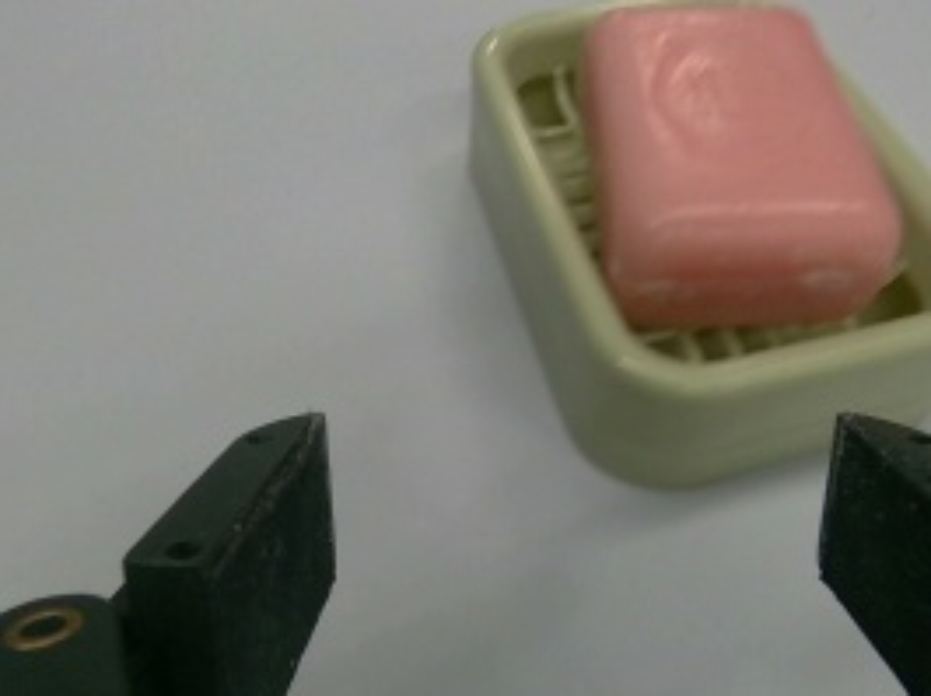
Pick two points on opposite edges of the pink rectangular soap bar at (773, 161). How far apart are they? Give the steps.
Physical span ≈ 5.4 cm
Endpoints: (595, 177), (874, 153)
Span in the image = √((874 − 595)² + (177 − 153)²) = 280 px
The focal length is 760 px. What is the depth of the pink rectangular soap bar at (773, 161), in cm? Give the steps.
Distance from the camera = focal length × physical span / span in the image = 760 × 5.4 / 280 = 14.7 cm
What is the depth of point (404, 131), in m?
0.22
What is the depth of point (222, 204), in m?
0.20
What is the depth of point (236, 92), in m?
0.23
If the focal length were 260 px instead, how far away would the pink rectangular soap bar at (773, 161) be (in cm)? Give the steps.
Distance from the camera = focal length × physical span / span in the image = 260 × 5.4 / 280 = 5.0 cm
